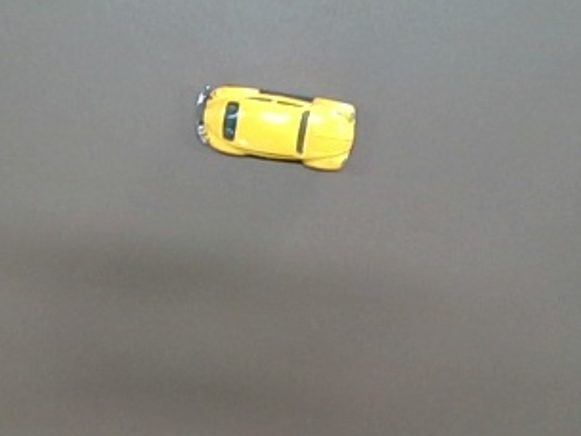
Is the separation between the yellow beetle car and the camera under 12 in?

no

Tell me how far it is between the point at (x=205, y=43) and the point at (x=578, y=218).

11.9 in

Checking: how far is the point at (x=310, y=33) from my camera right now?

21.3 in

